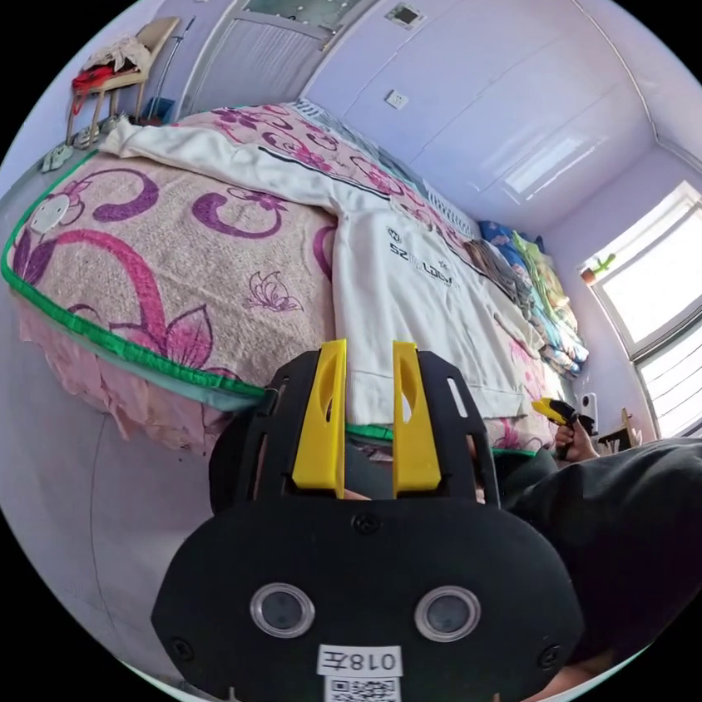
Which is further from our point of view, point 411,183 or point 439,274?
point 411,183

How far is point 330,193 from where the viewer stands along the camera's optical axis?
44.3 centimetres

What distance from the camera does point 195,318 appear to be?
198 millimetres

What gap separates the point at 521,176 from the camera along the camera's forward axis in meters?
1.111

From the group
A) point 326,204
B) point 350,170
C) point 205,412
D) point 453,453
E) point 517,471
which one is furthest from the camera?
point 350,170

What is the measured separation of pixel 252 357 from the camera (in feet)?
0.748

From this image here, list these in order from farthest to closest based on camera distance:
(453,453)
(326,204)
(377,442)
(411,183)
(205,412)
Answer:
(411,183), (326,204), (377,442), (205,412), (453,453)

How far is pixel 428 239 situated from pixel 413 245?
11.8 centimetres

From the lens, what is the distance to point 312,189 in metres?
0.414

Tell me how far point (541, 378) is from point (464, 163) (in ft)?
4.796

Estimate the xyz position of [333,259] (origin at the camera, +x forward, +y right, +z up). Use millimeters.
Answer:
(336, -27, 138)

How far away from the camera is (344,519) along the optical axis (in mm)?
49

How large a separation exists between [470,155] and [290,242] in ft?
5.426

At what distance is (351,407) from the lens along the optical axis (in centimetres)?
26.2

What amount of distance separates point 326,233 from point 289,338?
22.6cm

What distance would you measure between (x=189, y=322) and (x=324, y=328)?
148 mm

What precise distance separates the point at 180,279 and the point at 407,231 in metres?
0.588

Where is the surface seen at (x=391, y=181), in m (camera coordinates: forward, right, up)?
(0.796, 0.153, 0.693)

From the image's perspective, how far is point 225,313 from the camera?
0.697ft

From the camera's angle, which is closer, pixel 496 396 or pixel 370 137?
pixel 496 396

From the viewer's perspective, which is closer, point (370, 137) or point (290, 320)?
point (290, 320)

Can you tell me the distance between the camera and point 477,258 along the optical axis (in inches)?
34.77

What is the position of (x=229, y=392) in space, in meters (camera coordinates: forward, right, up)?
(0.231, -0.130, -0.044)
